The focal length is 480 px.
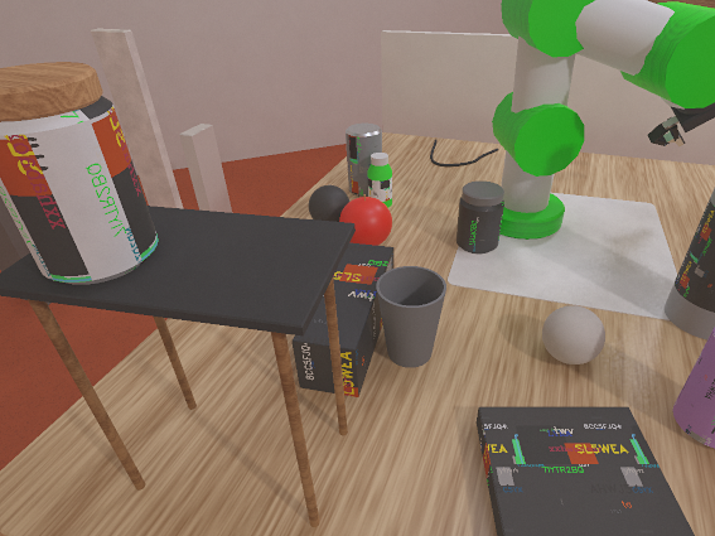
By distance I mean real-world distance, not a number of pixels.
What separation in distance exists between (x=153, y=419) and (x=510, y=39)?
104.4 centimetres

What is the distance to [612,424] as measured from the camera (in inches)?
17.17

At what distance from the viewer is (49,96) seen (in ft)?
0.787

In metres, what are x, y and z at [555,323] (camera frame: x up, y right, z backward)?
(-0.061, 0.216, -0.511)

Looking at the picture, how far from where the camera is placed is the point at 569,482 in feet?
1.285

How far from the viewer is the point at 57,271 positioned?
28.5 cm

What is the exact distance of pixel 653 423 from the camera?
46.3 centimetres

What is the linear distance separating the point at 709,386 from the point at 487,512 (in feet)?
0.746

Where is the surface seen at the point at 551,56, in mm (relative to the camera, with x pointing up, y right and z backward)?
(272, 249, -609)

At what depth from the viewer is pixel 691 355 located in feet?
1.755

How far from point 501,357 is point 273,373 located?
10.41 inches

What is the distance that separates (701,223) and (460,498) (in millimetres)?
406

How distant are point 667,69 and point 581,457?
0.440 metres

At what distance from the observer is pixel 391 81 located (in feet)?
4.029

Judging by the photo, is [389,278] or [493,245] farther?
[493,245]

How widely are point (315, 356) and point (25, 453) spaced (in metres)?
0.297

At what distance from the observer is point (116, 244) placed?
0.942 feet

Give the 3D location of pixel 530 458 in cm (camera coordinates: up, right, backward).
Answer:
(-16.8, 15.3, -41.2)

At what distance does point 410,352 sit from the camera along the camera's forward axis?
52.3 cm
